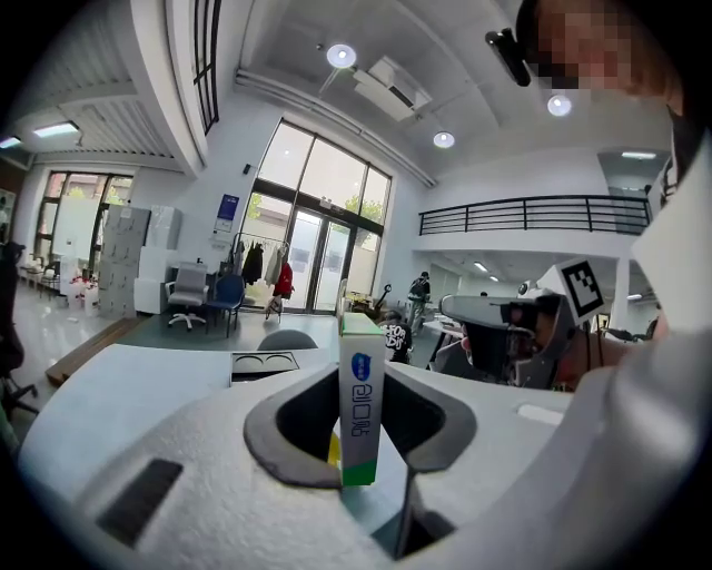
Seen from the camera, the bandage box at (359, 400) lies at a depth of 0.1 m.
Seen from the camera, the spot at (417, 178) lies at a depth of 4.9 m.
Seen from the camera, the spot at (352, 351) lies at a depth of 0.1 m.
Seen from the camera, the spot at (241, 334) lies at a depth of 2.2 m.
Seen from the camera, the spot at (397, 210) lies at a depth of 4.8 m.
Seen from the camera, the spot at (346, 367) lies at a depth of 0.1 m.
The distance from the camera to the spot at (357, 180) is 4.3 m.
